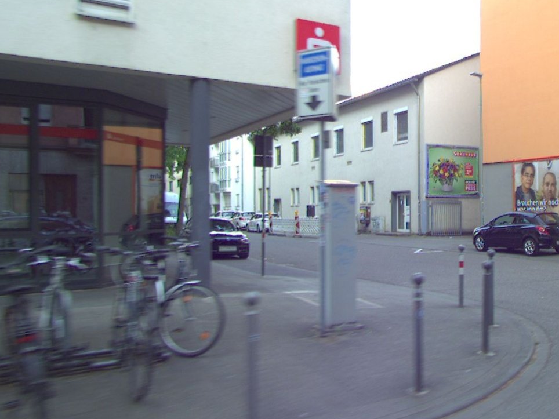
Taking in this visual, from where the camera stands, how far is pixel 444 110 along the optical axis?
31.1 m

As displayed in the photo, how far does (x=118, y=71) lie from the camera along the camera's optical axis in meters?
8.77

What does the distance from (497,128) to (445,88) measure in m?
7.80

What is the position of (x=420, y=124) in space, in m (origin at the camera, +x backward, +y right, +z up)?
(-30.98, 7.75, 4.51)

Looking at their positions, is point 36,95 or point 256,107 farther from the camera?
point 256,107

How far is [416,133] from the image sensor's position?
103 ft

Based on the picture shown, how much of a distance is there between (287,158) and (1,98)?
40442mm

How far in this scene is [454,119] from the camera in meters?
31.4

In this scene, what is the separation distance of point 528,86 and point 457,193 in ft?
32.3

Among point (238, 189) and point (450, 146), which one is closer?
point (450, 146)

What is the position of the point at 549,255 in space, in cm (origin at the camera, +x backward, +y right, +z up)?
(-1731, 861, -143)

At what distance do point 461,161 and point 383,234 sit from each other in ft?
19.6

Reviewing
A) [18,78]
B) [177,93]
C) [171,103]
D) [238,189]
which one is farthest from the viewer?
[238,189]

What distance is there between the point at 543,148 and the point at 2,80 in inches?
749

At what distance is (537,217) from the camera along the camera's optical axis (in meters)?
18.0

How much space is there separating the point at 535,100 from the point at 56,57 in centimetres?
1927

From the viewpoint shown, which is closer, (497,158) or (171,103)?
(171,103)

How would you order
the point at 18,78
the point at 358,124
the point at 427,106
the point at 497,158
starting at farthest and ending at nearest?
the point at 358,124 → the point at 427,106 → the point at 497,158 → the point at 18,78

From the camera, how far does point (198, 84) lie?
8.94 metres

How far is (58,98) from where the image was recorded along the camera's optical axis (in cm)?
991

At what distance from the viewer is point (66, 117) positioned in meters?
10.2

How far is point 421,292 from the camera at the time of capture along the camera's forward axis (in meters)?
10.1

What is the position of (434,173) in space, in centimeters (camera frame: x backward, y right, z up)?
(-3079, 849, 191)
